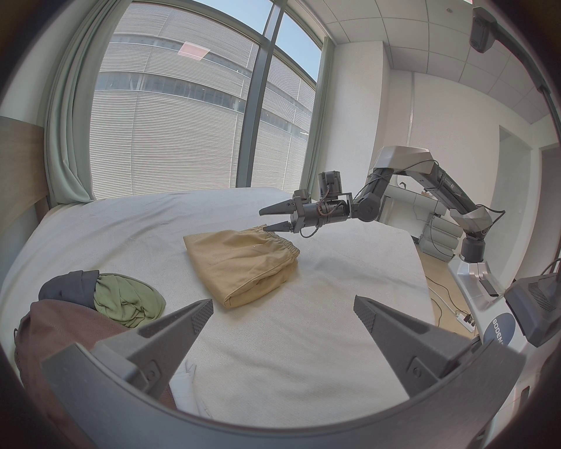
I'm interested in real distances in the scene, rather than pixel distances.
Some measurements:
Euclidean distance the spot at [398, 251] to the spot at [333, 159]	169 cm
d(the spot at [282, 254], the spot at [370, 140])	205 cm
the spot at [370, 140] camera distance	161 cm
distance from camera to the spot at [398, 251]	59 cm
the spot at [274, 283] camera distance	31 cm
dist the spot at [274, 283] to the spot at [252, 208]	58 cm
